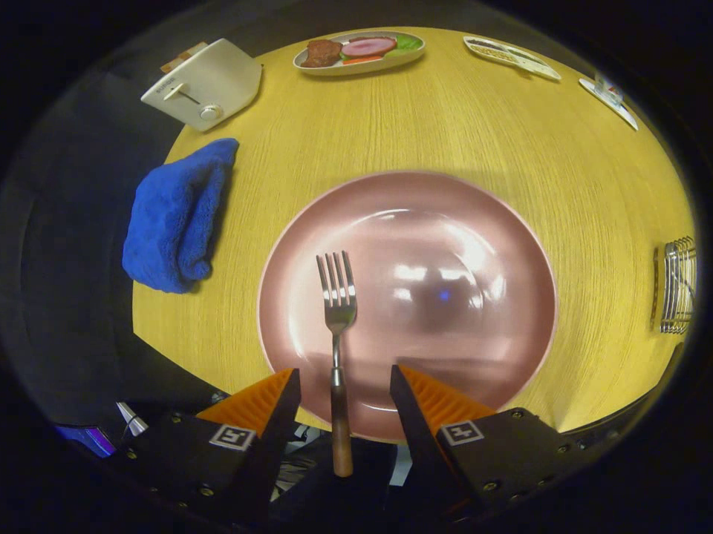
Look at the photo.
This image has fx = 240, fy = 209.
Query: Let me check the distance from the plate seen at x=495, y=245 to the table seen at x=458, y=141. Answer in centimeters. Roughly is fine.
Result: Approx. 11 cm.
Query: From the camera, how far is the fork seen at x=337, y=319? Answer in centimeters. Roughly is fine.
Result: Approx. 16 cm.
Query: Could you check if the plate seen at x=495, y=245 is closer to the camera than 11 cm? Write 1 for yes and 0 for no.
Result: 0
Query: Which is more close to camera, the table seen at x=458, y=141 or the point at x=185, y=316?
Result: The table seen at x=458, y=141.
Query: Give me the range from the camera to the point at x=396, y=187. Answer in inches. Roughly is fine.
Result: Approx. 6 in.
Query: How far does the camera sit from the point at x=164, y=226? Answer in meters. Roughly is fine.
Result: Approx. 0.17 m.
